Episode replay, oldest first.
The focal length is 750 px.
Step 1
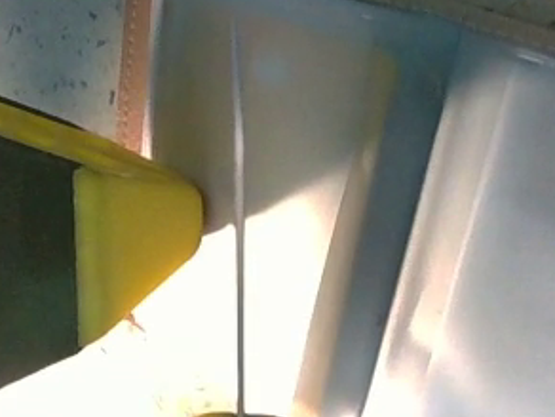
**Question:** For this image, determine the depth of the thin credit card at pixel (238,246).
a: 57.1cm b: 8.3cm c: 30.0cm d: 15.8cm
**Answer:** d

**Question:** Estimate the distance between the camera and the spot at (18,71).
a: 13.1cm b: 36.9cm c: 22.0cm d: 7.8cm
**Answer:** c

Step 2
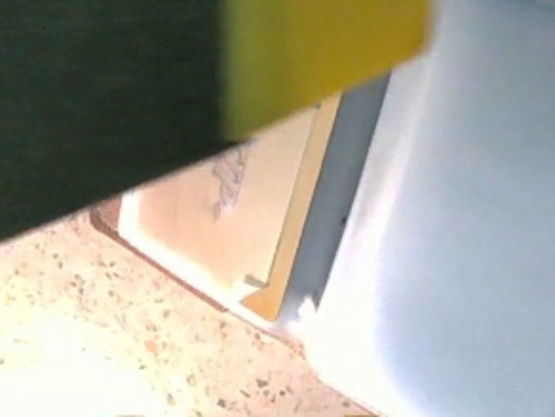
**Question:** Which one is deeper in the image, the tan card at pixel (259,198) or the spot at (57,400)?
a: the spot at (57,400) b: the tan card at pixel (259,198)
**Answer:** a

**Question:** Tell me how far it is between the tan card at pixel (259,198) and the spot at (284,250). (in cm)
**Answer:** 1.4cm.

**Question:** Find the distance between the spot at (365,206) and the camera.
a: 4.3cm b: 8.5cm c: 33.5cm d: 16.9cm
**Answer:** d

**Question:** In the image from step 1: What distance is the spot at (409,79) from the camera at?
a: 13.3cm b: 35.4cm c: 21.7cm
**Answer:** a

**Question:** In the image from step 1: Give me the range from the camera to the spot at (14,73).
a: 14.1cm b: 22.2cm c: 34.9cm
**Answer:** b

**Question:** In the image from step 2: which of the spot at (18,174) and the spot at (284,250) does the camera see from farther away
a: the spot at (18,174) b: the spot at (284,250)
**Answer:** b

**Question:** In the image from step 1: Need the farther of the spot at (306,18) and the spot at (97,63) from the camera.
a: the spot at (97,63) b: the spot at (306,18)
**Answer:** a

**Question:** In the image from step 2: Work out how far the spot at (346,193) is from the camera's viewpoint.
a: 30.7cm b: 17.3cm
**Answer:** b

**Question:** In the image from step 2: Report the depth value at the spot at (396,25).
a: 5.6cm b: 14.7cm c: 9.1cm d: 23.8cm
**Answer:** c

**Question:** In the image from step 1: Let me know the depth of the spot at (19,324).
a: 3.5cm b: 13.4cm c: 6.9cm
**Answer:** b

